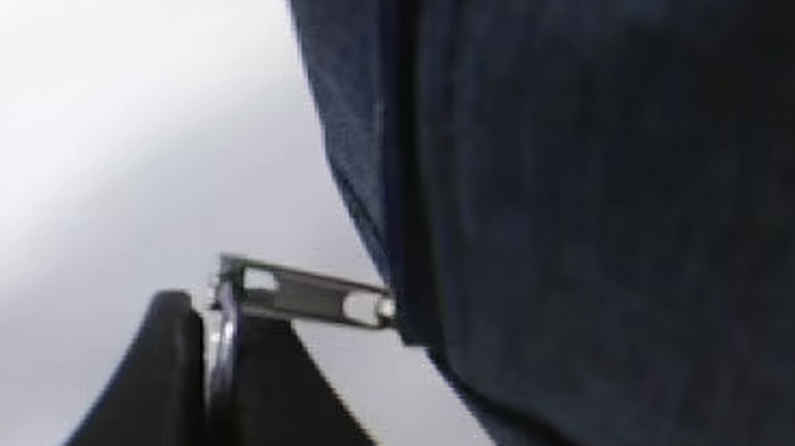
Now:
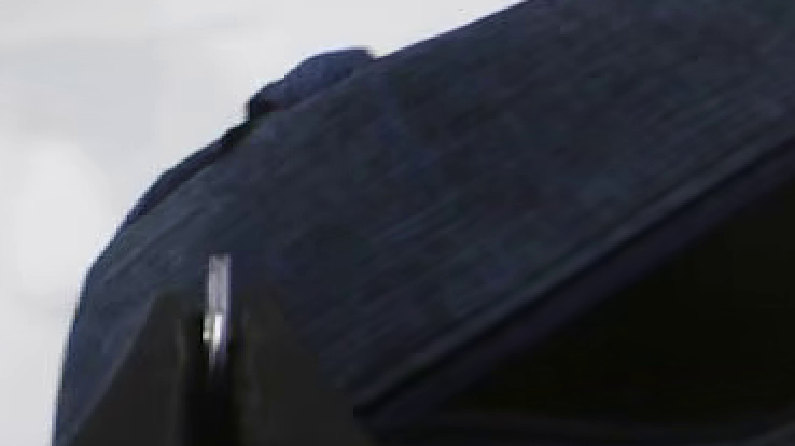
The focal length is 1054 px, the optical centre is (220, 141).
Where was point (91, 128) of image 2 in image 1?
out of view
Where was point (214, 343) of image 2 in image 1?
on the gripper
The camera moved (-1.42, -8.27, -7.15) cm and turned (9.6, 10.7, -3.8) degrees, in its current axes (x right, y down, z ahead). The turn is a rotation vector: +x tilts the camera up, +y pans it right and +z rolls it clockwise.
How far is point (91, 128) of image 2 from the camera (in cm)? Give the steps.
Match in image 1: out of view, so can't triangulate
Depth by eye ≈ 57.1 cm
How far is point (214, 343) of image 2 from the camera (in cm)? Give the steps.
Match in image 1: it moves with the camera, so can't triangulate
Depth by eye ≈ 10.5 cm
